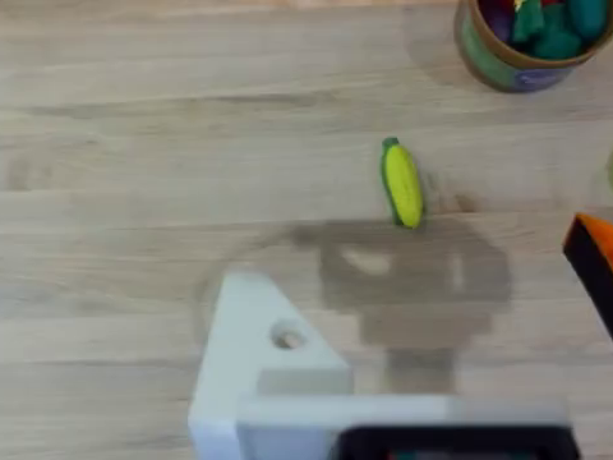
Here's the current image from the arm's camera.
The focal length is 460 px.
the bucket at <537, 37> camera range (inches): 17.8
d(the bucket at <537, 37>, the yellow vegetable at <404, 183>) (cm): 19.0
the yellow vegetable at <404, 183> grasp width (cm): 3.7
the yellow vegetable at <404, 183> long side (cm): 9.6
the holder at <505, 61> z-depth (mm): 452
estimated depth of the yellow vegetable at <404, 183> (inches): 18.7
